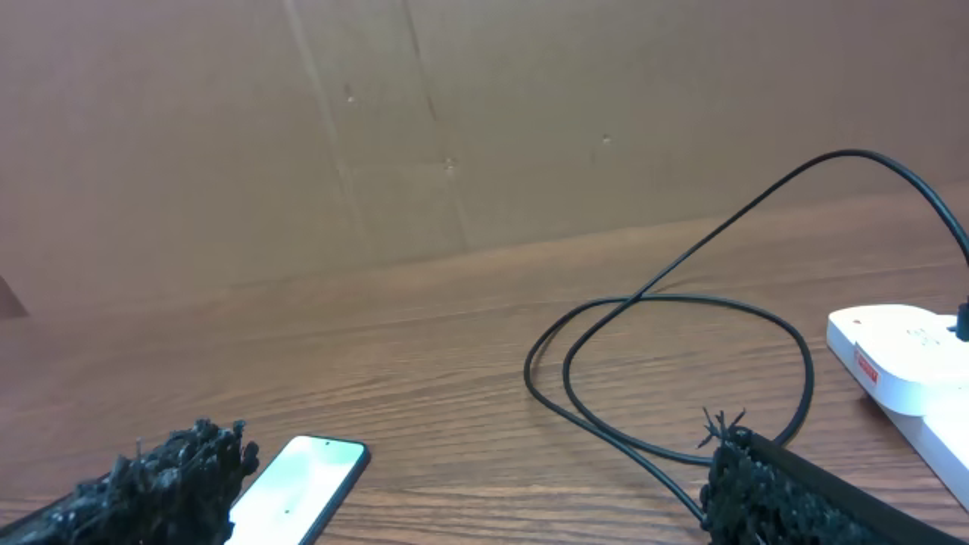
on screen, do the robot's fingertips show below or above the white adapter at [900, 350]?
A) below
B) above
A
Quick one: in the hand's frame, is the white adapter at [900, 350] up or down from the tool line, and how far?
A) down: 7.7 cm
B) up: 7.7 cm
A
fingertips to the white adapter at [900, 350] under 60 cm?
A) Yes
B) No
A
